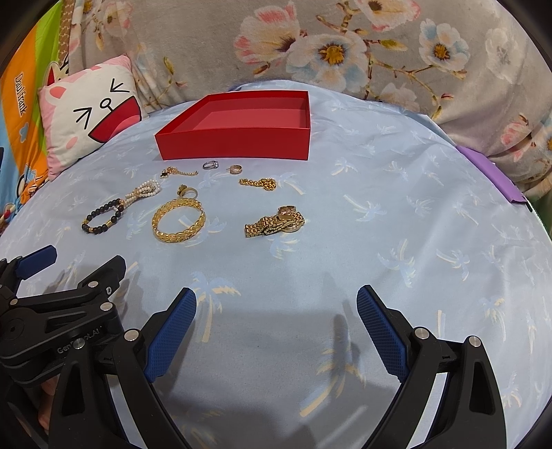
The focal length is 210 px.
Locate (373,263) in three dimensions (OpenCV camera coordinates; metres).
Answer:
(0.080, 0.026, 0.164)

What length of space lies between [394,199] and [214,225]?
0.21 m

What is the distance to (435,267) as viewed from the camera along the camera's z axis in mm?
156

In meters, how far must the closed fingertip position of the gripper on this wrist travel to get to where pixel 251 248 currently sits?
0.06

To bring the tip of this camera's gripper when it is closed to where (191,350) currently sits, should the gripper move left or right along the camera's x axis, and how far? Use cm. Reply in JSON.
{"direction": "left", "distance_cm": 5.6}

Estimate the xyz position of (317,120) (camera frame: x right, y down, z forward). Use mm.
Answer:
(86, -239, 409)

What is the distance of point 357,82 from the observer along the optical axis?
0.45 metres

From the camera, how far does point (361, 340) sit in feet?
0.39

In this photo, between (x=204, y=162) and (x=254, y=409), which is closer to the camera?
(x=254, y=409)

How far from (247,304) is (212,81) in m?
0.64

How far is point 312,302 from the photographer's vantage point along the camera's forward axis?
141 millimetres

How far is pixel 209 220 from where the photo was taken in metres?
0.20

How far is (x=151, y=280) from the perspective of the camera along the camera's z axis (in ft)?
0.49

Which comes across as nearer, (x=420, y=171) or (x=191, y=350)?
(x=191, y=350)

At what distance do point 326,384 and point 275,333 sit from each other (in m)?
0.05

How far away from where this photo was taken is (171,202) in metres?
0.21

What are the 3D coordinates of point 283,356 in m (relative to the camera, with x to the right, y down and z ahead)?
(0.004, 0.075, 0.114)

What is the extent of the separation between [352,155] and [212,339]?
0.31m

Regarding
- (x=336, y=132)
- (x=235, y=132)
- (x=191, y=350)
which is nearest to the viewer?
(x=191, y=350)

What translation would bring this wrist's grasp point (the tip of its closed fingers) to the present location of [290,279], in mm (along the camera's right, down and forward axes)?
(9, -2, 26)

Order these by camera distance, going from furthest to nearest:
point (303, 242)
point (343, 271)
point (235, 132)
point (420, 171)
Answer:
1. point (420, 171)
2. point (235, 132)
3. point (303, 242)
4. point (343, 271)

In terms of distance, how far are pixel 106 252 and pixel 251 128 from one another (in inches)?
9.05

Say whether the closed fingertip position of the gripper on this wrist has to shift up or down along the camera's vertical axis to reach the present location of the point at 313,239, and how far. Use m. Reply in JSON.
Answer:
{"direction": "up", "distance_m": 0.030}

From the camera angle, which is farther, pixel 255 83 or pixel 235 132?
pixel 255 83

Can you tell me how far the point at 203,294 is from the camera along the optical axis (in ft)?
0.47

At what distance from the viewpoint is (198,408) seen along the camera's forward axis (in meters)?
0.09

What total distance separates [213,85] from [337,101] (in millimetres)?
366
